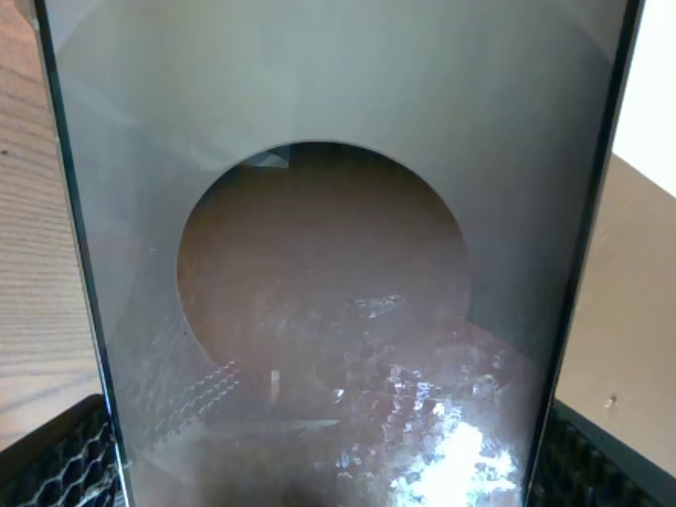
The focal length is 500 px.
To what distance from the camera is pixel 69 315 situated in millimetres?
276

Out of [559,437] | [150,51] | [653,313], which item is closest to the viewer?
[150,51]

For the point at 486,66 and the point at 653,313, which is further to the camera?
the point at 653,313

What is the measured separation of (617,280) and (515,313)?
81.8 centimetres

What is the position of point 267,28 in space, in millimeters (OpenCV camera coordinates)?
(-9, -29, 63)

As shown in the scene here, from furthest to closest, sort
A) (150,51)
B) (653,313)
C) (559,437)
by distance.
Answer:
(653,313) → (559,437) → (150,51)

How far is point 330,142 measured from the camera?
0.07 m

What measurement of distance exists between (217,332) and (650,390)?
33.55 inches

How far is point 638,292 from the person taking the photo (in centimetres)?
77.3

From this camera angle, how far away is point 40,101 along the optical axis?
17.1 centimetres

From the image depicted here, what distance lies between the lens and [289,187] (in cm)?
7.1

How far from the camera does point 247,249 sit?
74 millimetres

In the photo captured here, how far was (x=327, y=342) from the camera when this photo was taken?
0.260 feet

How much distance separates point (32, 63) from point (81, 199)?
12.2cm

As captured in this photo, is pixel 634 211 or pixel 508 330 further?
pixel 634 211

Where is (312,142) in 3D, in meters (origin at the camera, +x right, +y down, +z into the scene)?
(-0.004, -0.015, 0.068)

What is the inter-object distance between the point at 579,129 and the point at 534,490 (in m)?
0.07

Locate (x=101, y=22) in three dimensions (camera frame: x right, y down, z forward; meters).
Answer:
(-0.030, -0.030, 0.062)

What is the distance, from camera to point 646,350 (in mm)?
759

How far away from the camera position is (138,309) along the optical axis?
0.08 meters

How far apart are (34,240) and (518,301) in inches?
8.43

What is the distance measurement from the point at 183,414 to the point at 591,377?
2.725ft

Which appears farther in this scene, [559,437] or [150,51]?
[559,437]
